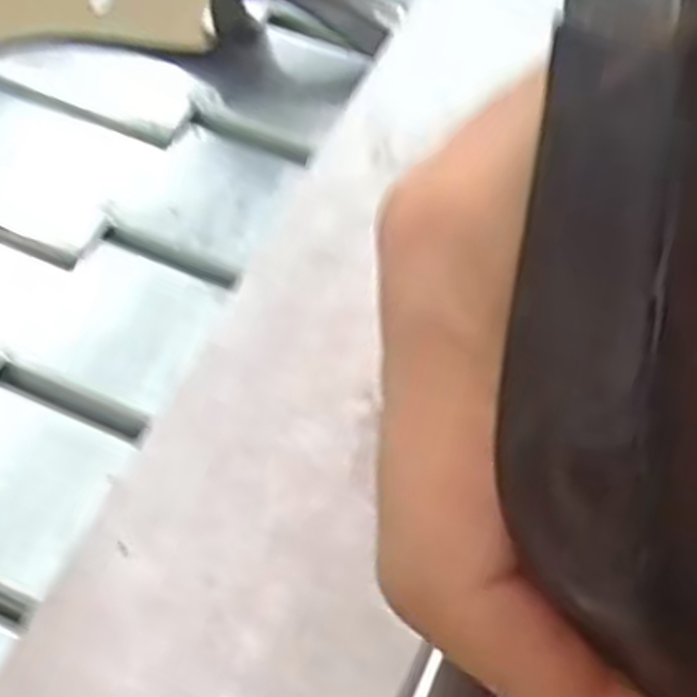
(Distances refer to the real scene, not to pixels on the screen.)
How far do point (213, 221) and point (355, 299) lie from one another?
0.10 m

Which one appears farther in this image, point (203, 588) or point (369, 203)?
point (369, 203)

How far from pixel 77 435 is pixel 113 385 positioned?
19 mm

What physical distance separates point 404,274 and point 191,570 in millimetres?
124

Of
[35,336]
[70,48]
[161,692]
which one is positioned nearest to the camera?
[161,692]

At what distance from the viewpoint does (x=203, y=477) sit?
0.796 ft

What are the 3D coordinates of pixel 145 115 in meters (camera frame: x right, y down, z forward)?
(-0.077, -0.088, 0.386)

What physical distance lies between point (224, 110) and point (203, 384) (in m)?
0.17

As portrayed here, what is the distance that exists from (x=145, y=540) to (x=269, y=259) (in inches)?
3.52

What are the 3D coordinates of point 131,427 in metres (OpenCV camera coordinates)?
(-0.066, 0.024, 0.311)

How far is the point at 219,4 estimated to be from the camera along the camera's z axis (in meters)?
0.39

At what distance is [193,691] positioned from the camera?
21.4cm

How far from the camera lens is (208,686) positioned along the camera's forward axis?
21.5 centimetres

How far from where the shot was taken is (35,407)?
31.5cm

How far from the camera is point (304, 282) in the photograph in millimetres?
278

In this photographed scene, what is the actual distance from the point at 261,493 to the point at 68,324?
121 mm

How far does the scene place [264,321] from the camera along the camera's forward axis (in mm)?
269

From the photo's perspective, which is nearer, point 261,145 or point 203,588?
point 203,588

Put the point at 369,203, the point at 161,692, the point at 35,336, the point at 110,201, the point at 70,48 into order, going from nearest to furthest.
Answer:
1. the point at 161,692
2. the point at 369,203
3. the point at 35,336
4. the point at 110,201
5. the point at 70,48

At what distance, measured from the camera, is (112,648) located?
21.8cm

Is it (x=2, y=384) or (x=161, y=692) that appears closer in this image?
(x=161, y=692)

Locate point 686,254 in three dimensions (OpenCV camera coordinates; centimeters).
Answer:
(3.4, -0.9, 10.3)

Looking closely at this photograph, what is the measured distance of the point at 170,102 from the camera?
38.9 cm
